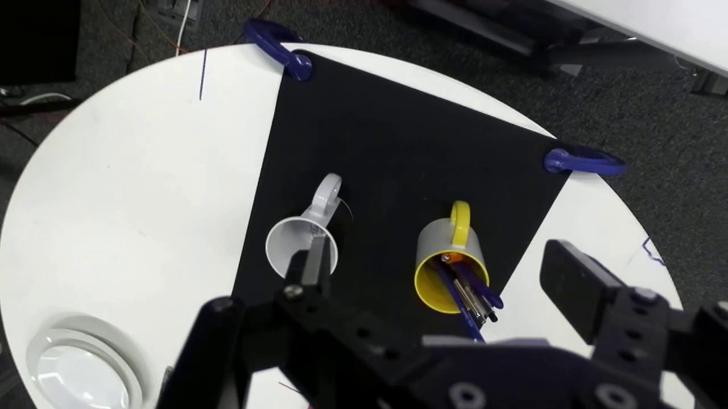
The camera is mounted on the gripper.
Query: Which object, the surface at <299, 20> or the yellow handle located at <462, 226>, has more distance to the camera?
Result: surface at <299, 20>
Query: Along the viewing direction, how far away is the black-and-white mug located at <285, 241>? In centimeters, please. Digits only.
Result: 49.4
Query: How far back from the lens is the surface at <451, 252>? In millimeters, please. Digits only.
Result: 456
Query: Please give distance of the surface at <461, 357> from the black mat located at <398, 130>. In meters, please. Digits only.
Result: 0.429
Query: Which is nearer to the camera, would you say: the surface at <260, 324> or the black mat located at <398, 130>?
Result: surface at <260, 324>
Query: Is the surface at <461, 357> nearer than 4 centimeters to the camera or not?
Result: No.
